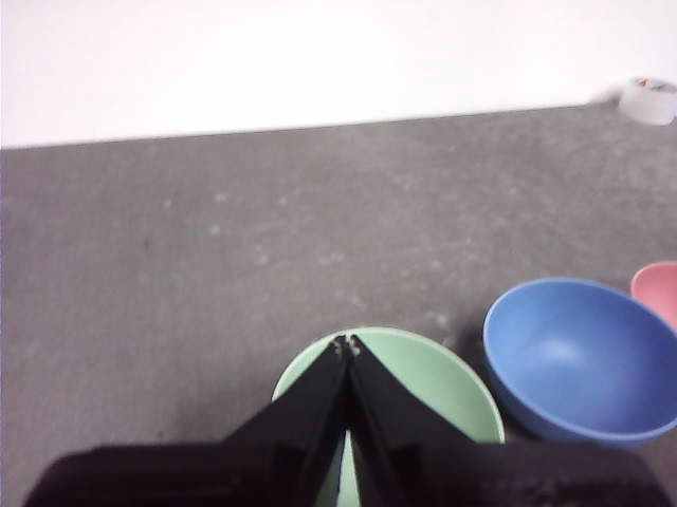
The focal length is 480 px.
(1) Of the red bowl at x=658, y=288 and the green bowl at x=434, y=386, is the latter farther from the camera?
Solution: no
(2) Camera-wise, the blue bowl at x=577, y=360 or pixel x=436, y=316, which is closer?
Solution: blue bowl at x=577, y=360
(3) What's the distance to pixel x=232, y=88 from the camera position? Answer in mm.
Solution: 754
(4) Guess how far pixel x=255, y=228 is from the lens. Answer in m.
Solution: 0.590
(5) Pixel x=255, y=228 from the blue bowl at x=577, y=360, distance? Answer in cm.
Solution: 37.7
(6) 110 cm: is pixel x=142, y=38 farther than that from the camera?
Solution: no
